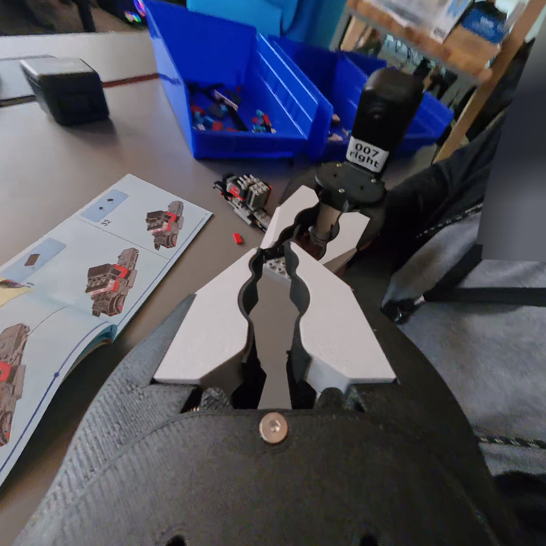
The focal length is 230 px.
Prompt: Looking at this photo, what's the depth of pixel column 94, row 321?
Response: About 7.4 inches from the camera.

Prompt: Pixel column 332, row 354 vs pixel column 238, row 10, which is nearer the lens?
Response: Pixel column 332, row 354 is closer.

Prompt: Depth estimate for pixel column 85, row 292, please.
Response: Its depth is about 8.8 inches.

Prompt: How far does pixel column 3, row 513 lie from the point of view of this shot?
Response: I'd say 5.8 inches.

